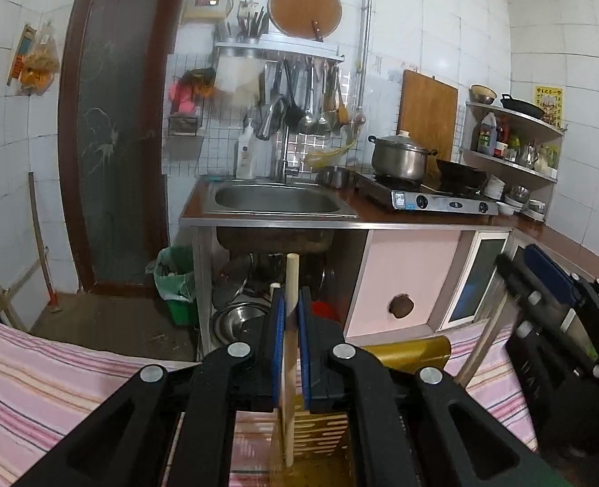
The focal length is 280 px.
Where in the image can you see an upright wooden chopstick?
[291, 392]

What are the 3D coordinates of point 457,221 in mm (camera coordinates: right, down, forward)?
(673, -83, 1056)

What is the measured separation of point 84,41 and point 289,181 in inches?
53.38

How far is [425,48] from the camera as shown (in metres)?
1.22

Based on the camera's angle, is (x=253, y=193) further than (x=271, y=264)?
No

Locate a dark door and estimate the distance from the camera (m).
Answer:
(118,120), 1.062 m

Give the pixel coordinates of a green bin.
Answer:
(177,284)

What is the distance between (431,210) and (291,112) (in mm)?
714

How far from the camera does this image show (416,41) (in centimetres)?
119.4

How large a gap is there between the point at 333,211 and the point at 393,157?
358 millimetres

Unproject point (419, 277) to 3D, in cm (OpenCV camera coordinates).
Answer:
(55.1, 16.1, 119.8)

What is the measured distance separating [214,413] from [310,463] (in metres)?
0.24

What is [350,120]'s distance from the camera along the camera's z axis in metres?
1.27

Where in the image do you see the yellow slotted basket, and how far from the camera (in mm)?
(404, 352), 172 mm

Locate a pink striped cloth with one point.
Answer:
(19,392)

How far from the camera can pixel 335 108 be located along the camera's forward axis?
1.21m

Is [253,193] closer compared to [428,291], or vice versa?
[253,193]

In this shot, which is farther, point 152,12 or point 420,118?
point 420,118

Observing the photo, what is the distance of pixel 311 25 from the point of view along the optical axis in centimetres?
105.1

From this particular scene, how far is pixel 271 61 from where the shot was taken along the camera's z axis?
1058 millimetres

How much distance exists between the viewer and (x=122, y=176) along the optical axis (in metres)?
1.19

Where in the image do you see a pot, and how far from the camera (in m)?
(399, 157), 1.042 m

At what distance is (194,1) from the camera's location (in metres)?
0.86
